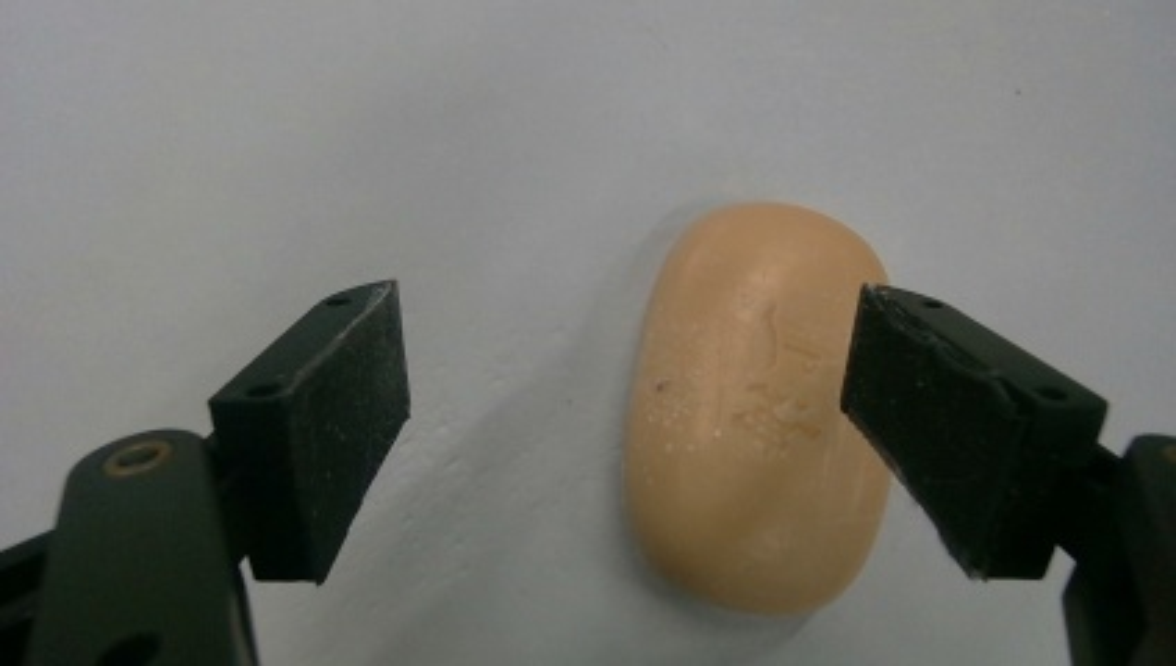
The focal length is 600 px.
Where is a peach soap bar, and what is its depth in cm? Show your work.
Location: (758, 478)
Opposite edges: (757, 203), (757, 611)
Span in the image = 611 − 203 = 408 px
Physical span ≈ 9.0 cm
Distance from the camera = focal length × physical span / span in the image = 600 × 9.0 / 408 = 13.2 cm
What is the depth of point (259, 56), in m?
0.174
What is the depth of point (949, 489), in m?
0.079
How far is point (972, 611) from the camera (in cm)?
13.7
